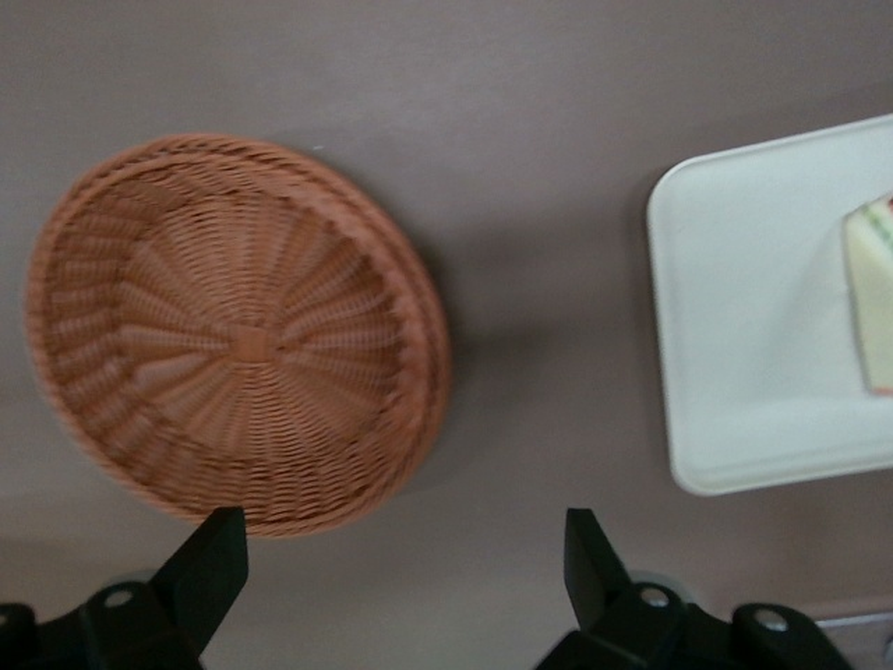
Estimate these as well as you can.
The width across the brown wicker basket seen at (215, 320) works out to 284 mm.
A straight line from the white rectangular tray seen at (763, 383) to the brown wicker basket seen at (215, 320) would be 421 mm long.
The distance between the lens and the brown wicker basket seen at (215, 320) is 405 mm.
